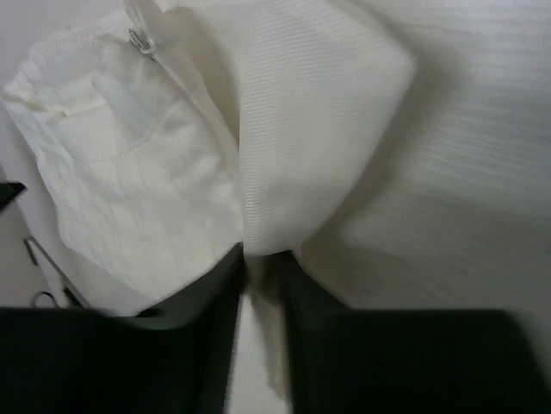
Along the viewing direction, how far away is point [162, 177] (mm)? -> 195 millimetres
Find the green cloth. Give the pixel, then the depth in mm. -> not found
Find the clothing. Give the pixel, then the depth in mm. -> [318, 129], 110 millimetres
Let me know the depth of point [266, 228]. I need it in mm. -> 122 millimetres
